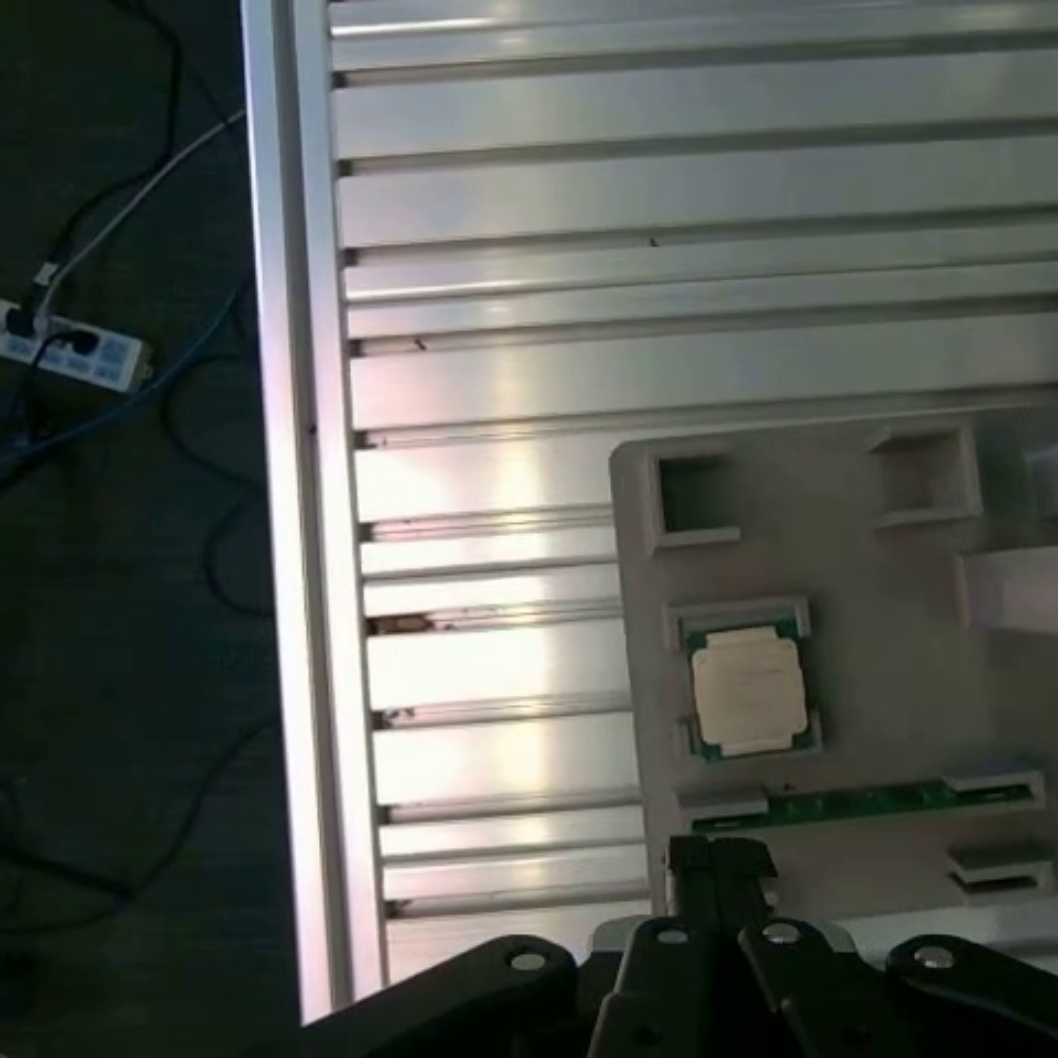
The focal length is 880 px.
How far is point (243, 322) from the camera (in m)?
1.170
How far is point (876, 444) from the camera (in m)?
0.347
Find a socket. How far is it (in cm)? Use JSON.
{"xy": [115, 364], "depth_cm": 114.6}
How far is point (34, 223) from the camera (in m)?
1.169
